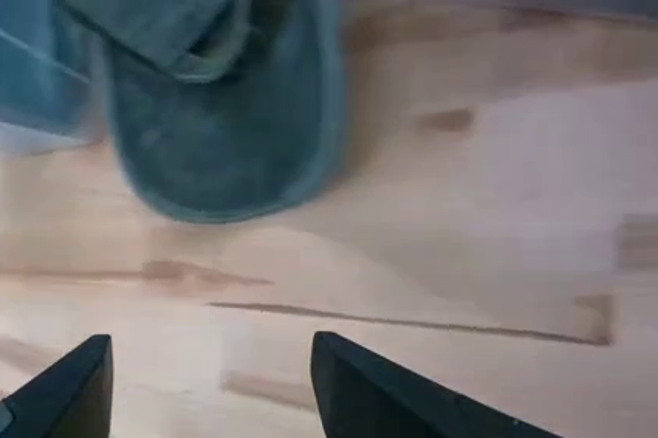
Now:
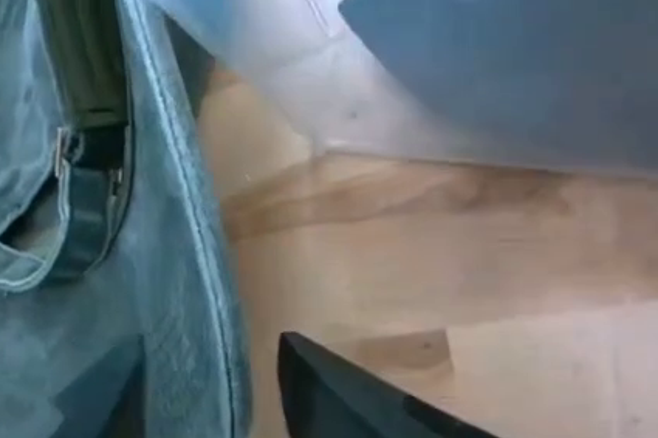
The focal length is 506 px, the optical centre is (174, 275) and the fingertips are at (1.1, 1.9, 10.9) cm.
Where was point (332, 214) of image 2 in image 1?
[423, 34]
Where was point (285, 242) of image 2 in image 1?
[390, 52]
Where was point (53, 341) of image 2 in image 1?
[220, 120]
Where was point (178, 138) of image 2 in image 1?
out of view
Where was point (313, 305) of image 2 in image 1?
[399, 93]
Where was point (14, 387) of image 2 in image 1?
[194, 150]
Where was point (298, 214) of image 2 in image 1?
[401, 33]
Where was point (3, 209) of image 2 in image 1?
[192, 29]
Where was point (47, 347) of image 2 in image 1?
[216, 124]
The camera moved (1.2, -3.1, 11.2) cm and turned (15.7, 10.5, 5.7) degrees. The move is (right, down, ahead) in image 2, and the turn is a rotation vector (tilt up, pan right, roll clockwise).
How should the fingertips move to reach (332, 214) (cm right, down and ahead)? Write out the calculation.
In image 1: (423, 34)
Lens distortion: small
With the camera's turn undone = (423, 34) rotated by (-15.7, -10.5, -5.7) degrees = (286, 182)
Shift in x = 286 - 332 = -46 px
Pixels from centre = 286 - 174 = 112 px
Depth = (focal length × move right - pixels from centre × move ahead) / shift = (506 × 1.2 - 112 × 11.2) / (-46) = (607.2 - 1254.4) / (-46) = -647.2 / (-46) = 14.1 cm
Right of the camera = (x - centre x) × depth / focal length = (332 - 174) × 14.1 / 506 = 4.4 cm
Down from the camera = (y - centre y) × depth / focal length = (214 - 275) × 14.1 / 506 = -1.7 cm
From the fingertips = (right, down, depth) - fingertips = (4.4, -1.7, 14.1) - (1.1, 1.9, 10.9) = (3.3, -3.6, 3.2) cm
Would closing now pinch that exact spot? no
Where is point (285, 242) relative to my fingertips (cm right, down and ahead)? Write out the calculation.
In image 1: (390, 52)
Lens distortion: small
With the camera's turn undone = (390, 52) rotated by (-15.7, -10.5, -5.7) degrees = (261, 197)
Shift in y = 197 - 242 = -45 px
Pixels from centre = 197 - 275 = -78 px
Depth = (focal length × move down - pixels from centre × move ahead) / shift = (506 × (-3.1) - (-78) × 11.2) / (-45) = (-1568.6 - (-873.6)) / (-45) = -695 / (-45) = 15.4 cm
Right of the camera = (x - centre x) × depth / focal length = (285 - 174) × 15.4 / 506 = 3.4 cm
Down from the camera = (y - centre y) × depth / focal length = (242 - 275) × 15.4 / 506 = -1.0 cm
From the fingertips = (right, down, depth) - fingertips = (3.4, -1.0, 15.4) - (1.1, 1.9, 10.9) = (2.3, -2.9, 4.5) cm
Would closing now pinch that exact spot? no
